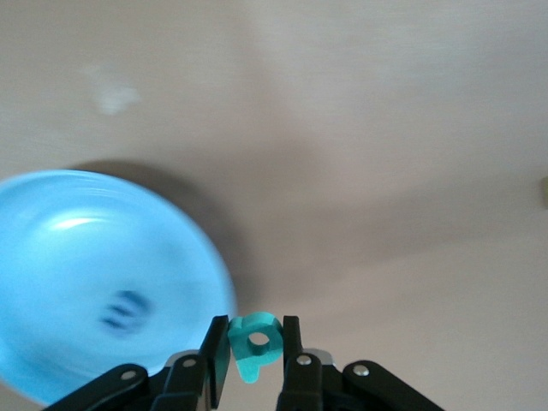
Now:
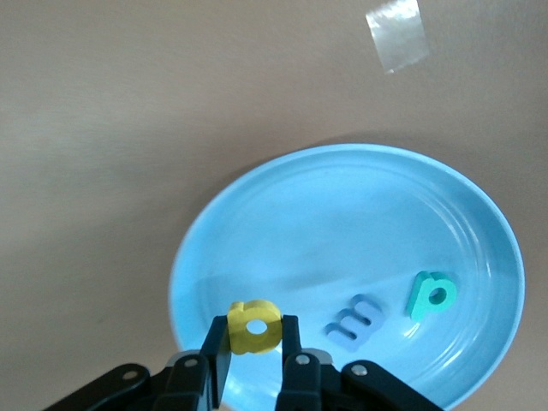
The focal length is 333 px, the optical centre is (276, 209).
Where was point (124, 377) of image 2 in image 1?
on the gripper
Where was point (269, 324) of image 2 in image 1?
moved
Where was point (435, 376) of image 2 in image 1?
hidden
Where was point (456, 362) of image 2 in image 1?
hidden
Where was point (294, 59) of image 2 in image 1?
[26, 104]
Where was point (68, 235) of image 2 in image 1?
out of view
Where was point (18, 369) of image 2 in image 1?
out of view
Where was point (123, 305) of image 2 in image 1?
out of view
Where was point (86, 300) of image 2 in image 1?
out of view
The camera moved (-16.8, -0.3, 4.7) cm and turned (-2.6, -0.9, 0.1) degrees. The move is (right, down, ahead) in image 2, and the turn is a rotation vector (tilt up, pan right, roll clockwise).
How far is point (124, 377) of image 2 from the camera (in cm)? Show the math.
In image 1: it moves with the camera, so can't triangulate
Depth by eye ≈ 10.6 cm
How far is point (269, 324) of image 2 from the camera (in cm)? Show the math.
In image 1: it moved, so can't triangulate
Depth by eye ≈ 14.6 cm
